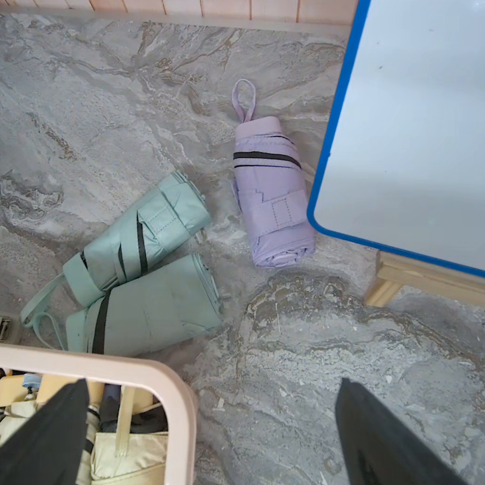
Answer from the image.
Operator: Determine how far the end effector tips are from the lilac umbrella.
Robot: Estimated at 24.8 centimetres.
